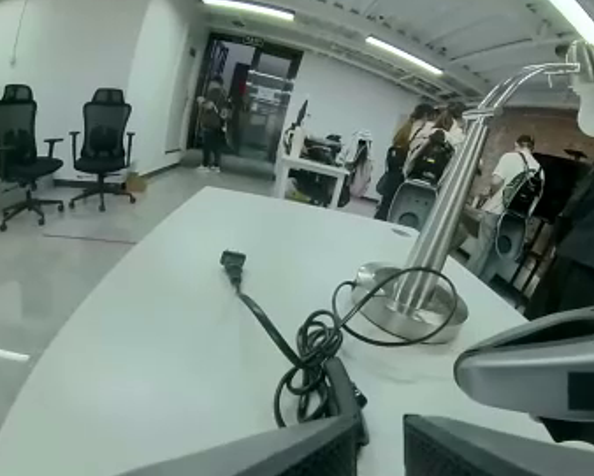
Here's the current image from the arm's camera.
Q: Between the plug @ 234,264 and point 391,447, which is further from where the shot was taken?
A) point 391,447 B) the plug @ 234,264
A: B)
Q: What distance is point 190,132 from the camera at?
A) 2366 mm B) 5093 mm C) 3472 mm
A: B)
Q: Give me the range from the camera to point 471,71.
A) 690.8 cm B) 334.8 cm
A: B)
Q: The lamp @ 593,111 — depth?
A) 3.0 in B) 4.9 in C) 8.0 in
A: C)
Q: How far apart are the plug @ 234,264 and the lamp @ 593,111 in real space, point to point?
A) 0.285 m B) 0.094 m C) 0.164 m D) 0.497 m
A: D)
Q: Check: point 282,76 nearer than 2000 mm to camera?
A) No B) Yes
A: A)
